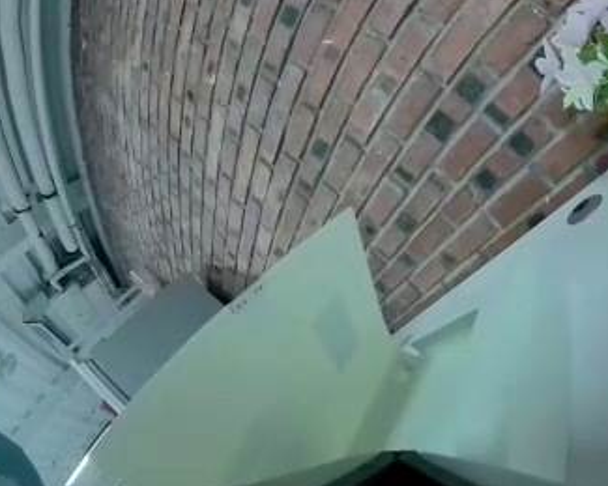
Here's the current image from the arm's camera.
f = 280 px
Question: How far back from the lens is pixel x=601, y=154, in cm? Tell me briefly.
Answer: The range from the camera to pixel x=601, y=154 is 27.0 cm.

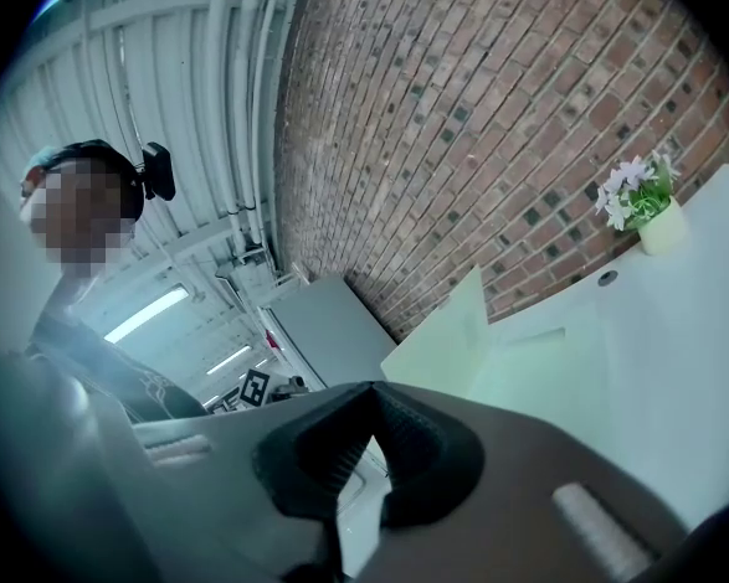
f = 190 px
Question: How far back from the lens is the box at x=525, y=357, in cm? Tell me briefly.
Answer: The range from the camera to the box at x=525, y=357 is 34.8 cm.

